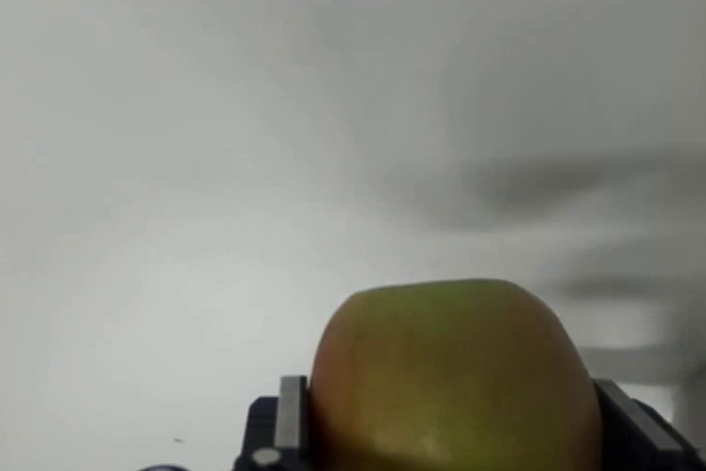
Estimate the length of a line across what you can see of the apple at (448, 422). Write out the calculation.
Actual size ≈ 6.3 cm
Edge pixels: (312, 422), (601, 422)
Size in pixels = 601 − 312 = 289 px
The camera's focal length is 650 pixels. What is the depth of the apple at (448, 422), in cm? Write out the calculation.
Distance from the camera = focal length × actual size / size in pixels = 650 × 6.3 / 289 = 14.2 cm
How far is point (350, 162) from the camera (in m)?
0.186
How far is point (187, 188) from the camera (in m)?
0.213
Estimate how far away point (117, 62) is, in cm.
18.5
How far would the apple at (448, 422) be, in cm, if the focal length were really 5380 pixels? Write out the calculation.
Distance from the camera = focal length × actual size / size in pixels = 5380 × 6.3 / 289 = 117.3 cm
